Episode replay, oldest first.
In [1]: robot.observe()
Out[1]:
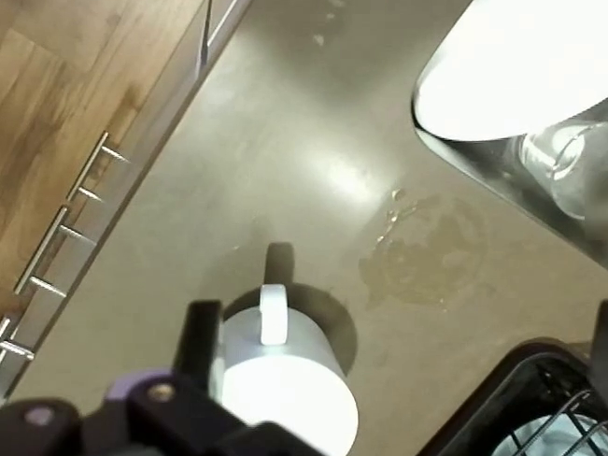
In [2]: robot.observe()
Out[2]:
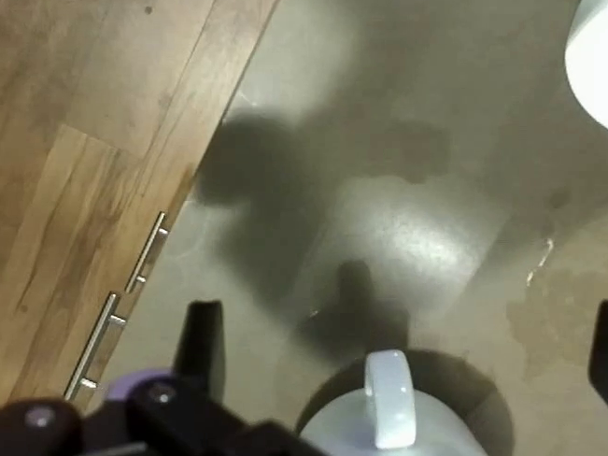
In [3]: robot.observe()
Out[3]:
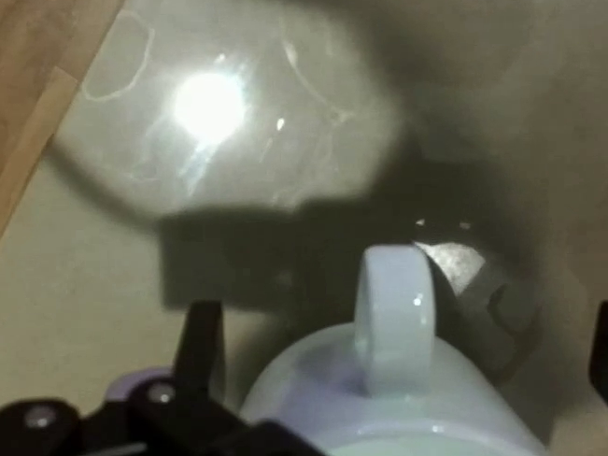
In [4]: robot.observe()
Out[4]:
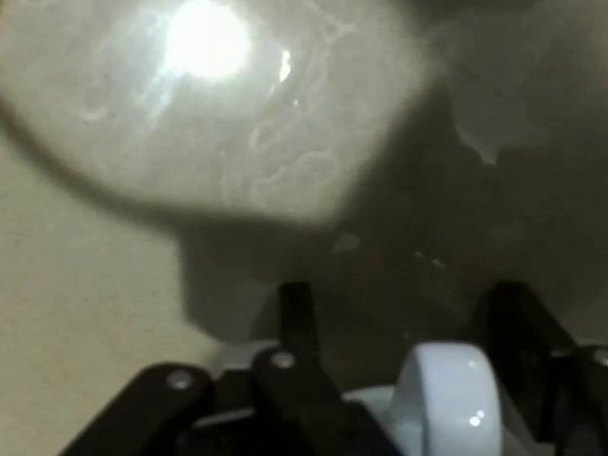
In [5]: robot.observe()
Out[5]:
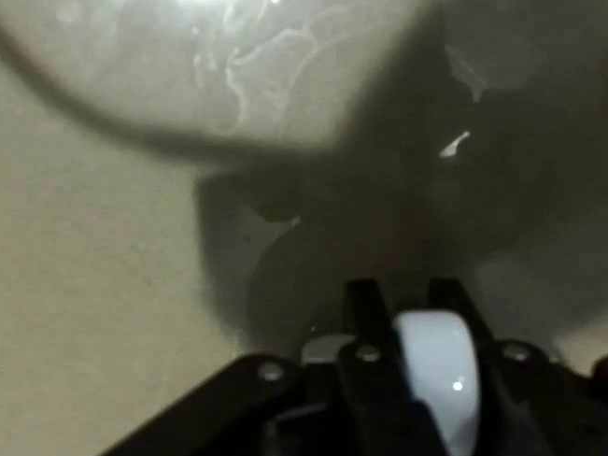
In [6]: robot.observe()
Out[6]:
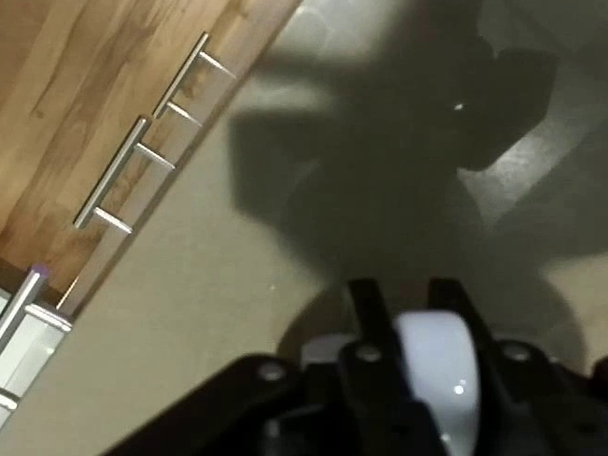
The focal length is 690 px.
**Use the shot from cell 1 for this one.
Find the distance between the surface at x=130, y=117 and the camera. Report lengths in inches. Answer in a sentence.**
The surface at x=130, y=117 is at a depth of 50.6 in.

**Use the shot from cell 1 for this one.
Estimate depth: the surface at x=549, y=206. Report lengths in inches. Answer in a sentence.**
Relative to the camera, the surface at x=549, y=206 sits at a depth of 20.4 in.

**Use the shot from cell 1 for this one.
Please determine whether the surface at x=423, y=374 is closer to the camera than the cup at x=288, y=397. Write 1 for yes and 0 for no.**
0

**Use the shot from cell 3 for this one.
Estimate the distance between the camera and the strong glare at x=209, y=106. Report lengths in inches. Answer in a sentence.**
Seen from the camera, the strong glare at x=209, y=106 lies at a depth of 7.2 in.

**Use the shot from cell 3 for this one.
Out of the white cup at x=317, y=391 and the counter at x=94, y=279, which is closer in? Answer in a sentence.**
Weighing the white cup at x=317, y=391 against the counter at x=94, y=279 for camera distance, the nearer is the white cup.

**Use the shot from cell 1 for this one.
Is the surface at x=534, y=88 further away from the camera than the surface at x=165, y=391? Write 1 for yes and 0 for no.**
1

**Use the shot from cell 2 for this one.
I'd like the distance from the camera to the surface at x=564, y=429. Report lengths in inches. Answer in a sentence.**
The range from the camera to the surface at x=564, y=429 is 11.4 in.

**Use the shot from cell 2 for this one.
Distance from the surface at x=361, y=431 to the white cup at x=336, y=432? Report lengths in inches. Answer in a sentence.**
In the real scene, the white cup at x=336, y=432 and the surface at x=361, y=431 are separated by 0.5 in, point to point.

